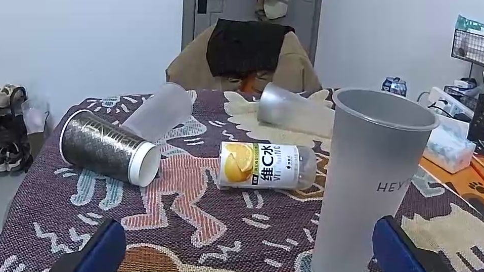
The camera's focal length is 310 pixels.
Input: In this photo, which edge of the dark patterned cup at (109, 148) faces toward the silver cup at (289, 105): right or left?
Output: Right
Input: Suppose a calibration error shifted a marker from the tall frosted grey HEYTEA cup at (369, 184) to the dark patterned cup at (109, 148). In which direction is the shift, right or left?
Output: Left
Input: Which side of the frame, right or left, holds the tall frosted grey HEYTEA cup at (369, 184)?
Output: Right
